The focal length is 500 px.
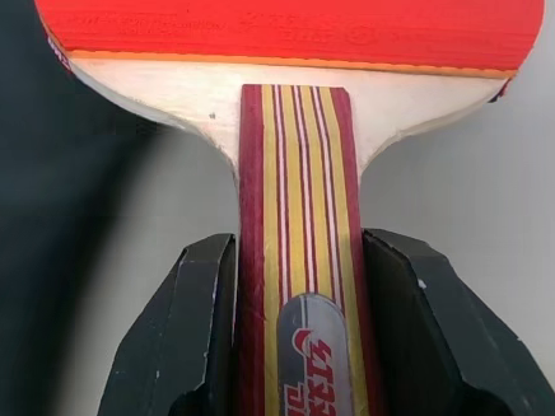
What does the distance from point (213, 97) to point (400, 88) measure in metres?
0.043

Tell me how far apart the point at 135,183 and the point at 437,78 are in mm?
95

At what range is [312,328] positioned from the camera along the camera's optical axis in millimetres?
83

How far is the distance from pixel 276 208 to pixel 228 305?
21 mm

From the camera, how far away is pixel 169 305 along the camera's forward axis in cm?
7.1

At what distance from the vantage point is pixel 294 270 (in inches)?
3.47

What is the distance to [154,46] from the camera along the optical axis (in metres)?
0.115

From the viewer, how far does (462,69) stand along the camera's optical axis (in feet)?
0.400

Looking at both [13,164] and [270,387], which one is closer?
[270,387]

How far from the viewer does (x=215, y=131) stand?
0.108 m

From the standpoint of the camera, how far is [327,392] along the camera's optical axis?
7.8 centimetres

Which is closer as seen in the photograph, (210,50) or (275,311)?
(275,311)

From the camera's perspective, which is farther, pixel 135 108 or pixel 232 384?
pixel 135 108

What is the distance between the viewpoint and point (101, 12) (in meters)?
0.116

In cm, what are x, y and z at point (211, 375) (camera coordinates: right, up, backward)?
(-0.8, -2.1, -6.3)

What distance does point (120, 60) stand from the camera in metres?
0.114

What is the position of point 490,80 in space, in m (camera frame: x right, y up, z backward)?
(0.050, 0.030, -0.123)

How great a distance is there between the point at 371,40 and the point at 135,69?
56 mm

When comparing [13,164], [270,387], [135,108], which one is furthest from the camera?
[13,164]

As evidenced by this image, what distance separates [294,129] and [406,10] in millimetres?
45

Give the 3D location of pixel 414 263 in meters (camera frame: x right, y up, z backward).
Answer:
(0.020, -0.008, -0.076)

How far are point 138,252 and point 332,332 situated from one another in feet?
0.277

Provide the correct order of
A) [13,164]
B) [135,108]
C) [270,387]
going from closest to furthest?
[270,387]
[135,108]
[13,164]
